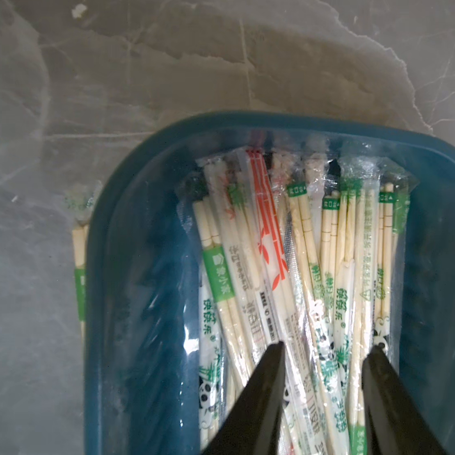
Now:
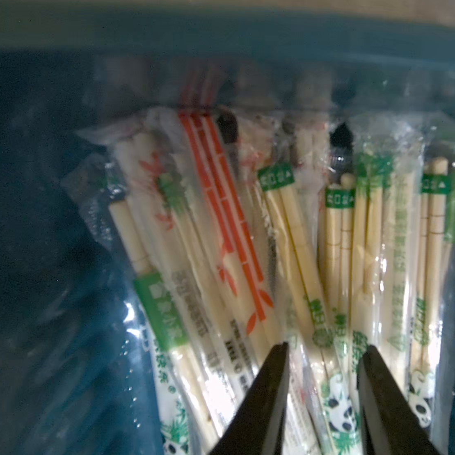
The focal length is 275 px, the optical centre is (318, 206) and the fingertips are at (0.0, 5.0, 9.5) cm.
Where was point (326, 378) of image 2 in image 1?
[319, 320]
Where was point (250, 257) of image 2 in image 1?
[278, 238]
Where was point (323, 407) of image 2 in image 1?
[315, 343]
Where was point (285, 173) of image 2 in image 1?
[303, 187]
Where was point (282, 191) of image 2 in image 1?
[299, 198]
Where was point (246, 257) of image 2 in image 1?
[276, 237]
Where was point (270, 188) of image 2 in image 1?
[293, 196]
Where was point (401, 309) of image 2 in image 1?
[368, 273]
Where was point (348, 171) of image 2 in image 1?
[335, 188]
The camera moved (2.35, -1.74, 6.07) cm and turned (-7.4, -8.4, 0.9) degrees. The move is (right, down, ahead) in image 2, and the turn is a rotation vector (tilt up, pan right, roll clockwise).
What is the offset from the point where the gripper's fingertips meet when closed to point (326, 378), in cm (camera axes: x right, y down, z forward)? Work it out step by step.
Match in image 1: (319, 320)
Lens distortion: small
Without the rotation = (319, 320) rotated by (7.4, 8.4, -0.9) degrees = (360, 281)
Shift in y = 281 - 378 = -97 px
Pixels from centre = 281 - 206 = 75 px
Depth = (focal length * move down - pixels from centre * move ahead) / shift = (275 * (-1.74) - 75 * 6.07) / (-97) = (-478.5 - 455.25) / (-97) = -933.75 / (-97) = 9.6 cm
Right of the camera ≈ 0.3 cm
Down from the camera ≈ 5.7 cm
From the fingertips = (right, down, depth) - fingertips = (0.3, 5.7, 9.6) - (0.0, 5.0, 9.5) = (0.3, 0.7, 0.1) cm
Between the fingers? yes
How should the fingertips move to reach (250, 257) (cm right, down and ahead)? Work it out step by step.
Match in image 1: (278, 238)
Lens distortion: small
Without the rotation = (278, 238) rotated by (7.4, 8.4, -0.9) degrees = (319, 202)
Shift in x = 319 - 250 = 69 px
Pixels from centre = 319 - 318 = 1 px
Depth = (focal length * move right - pixels from centre * move ahead) / shift = (275 * 2.35 - 1 * 6.07) / 69 = (646.25 - 6.07) / 69 = 640.18 / 69 = 9.3 cm
Right of the camera = (x - centre x) * depth / focal length = (250 - 318) * 9.3 / 275 = -2.3 cm
Down from the camera = (y - centre y) * depth / focal length = (257 - 206) * 9.3 / 275 = 1.7 cm
From the fingertips = (right, down, depth) - fingertips = (-2.3, 1.7, 9.3) - (0.0, 5.0, 9.5) = (-2.3, -3.3, -0.2) cm
Between the fingers? no
